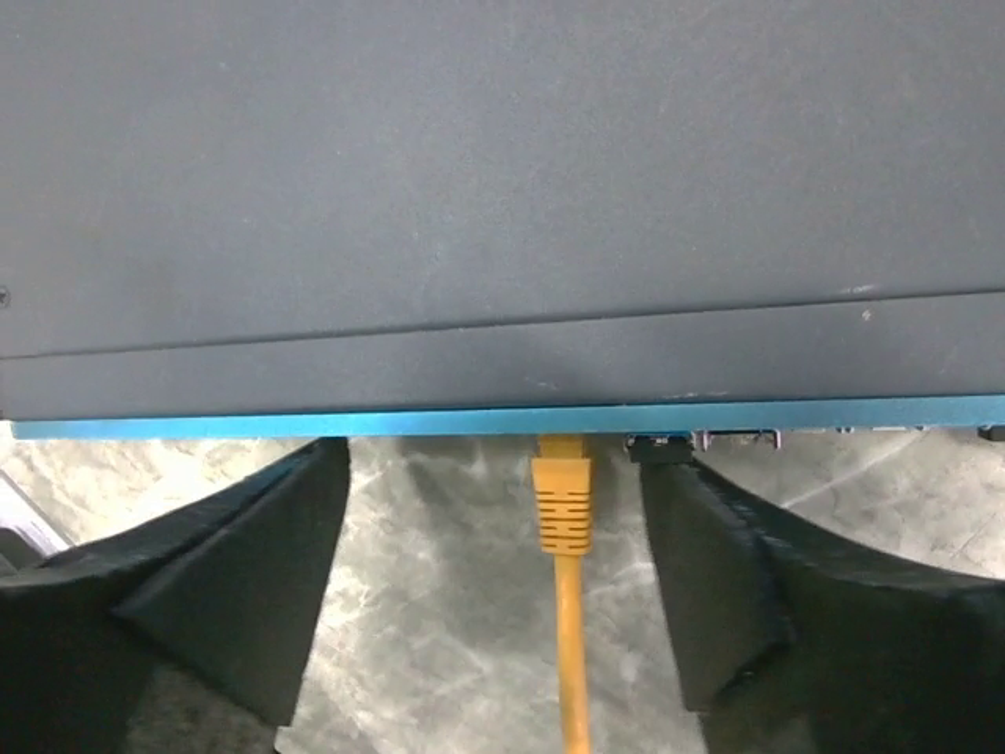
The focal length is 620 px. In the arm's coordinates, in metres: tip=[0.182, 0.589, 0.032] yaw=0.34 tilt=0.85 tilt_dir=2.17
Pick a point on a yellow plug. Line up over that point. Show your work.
Yellow plug: at (559, 470)
Where the gripper would land: (507, 442)
Gap right in the image ~ 0.018 m
Gap up in the image ~ -0.002 m
Image right, in the arm's axes = (cos(yaw), sin(yaw)) = (cos(0.34), sin(0.34)) = (0.943, 0.333)
Image up, in the arm's axes = (-sin(yaw), cos(yaw)) = (-0.333, 0.943)
Move = gap right * image right + gap up * image up = 0.018 * (0.943, 0.333) + (-0.002) * (-0.333, 0.943) = (0.018, 0.004) m
Goal = tip + move = (0.182, 0.589) + (0.018, 0.004) = (0.200, 0.593) m
Distance to move = sqrt(0.018**2 + 0.004**2) = 0.018 m
Lined up already (within 0.02 m)? 0.018 < 0.02, so yes
